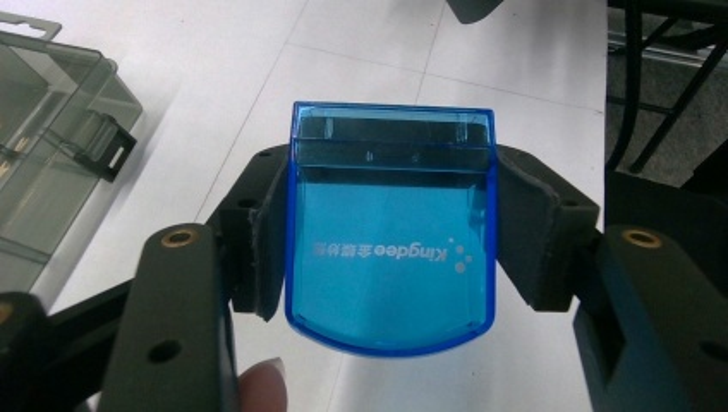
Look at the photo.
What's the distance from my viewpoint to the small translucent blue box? 3.2 in.
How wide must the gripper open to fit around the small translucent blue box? 1.8 in.
